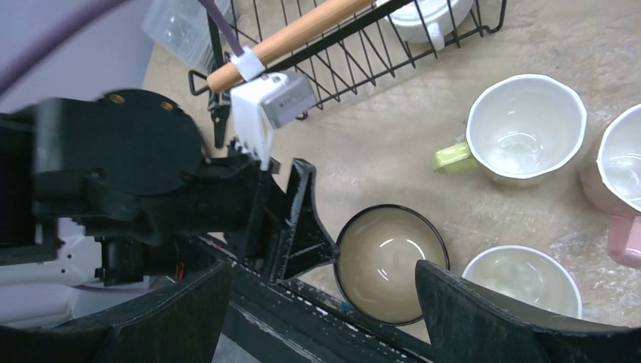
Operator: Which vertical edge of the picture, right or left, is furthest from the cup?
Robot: Left
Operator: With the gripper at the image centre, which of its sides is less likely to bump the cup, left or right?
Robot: Left
